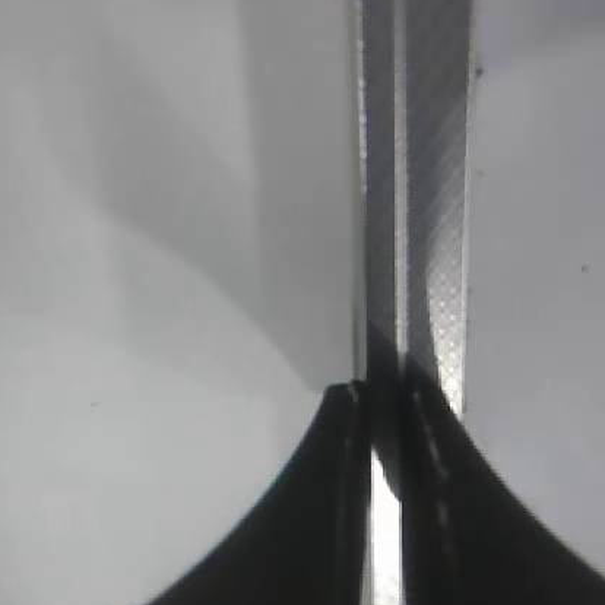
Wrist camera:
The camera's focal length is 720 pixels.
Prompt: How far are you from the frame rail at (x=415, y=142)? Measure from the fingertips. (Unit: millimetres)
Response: Around 54mm to the frame rail at (x=415, y=142).

